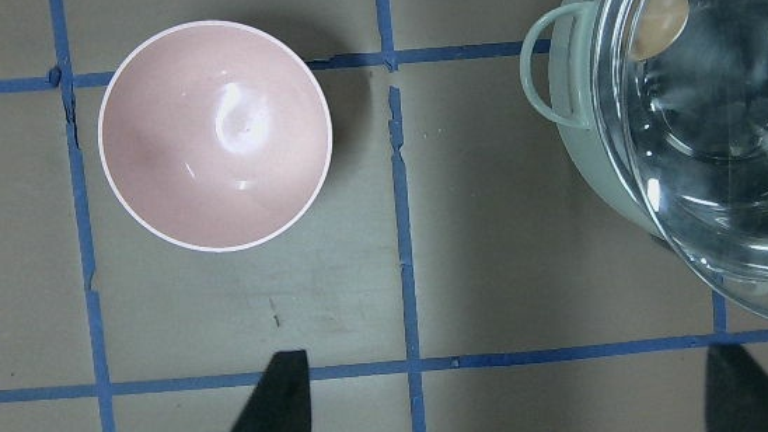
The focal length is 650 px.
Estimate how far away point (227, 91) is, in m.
0.470
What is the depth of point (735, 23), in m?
0.446
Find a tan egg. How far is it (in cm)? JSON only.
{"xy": [664, 16], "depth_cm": 41.2}
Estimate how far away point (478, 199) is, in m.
0.492
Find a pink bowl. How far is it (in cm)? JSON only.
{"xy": [216, 132], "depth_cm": 47.5}
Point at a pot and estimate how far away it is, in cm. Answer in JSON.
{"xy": [723, 52], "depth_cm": 44.9}
